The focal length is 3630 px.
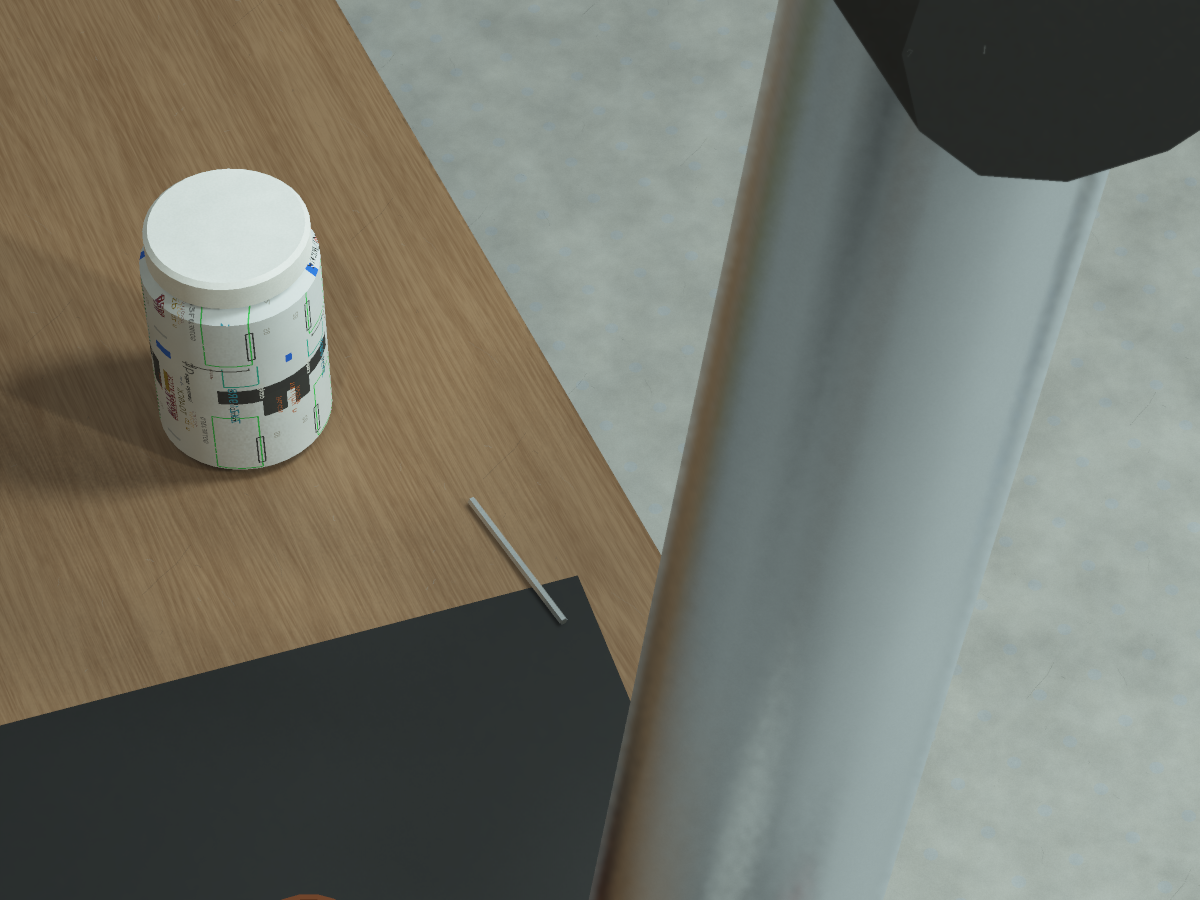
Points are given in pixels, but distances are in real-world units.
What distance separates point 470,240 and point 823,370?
0.802 metres

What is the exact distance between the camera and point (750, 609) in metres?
0.876

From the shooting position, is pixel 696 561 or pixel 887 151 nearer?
pixel 887 151

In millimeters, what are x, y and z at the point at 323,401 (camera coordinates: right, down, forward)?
(-115, -20, 1516)

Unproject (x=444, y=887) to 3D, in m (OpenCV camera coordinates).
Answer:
(-0.059, 0.167, 1.385)

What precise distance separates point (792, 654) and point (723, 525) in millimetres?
38

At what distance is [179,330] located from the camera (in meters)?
1.454

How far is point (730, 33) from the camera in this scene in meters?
2.762

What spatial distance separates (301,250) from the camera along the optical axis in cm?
144.6

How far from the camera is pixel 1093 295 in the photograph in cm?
258.8

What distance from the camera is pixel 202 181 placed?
1.468m

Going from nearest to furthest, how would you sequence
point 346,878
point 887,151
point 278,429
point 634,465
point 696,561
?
point 887,151, point 696,561, point 346,878, point 278,429, point 634,465

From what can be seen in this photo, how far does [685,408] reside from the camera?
2.518 m

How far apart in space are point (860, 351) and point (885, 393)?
0.013 m

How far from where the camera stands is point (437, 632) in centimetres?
146.4

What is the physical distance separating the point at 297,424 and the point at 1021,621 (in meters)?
0.988

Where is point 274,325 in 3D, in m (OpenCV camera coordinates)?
(-0.130, -0.050, 1.452)

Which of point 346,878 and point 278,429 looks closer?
point 346,878

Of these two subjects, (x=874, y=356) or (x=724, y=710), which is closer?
(x=874, y=356)

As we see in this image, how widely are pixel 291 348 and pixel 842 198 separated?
712mm

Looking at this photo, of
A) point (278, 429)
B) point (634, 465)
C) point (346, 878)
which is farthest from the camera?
point (634, 465)

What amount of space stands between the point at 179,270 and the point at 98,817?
21.7 centimetres

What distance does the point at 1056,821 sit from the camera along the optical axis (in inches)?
90.35
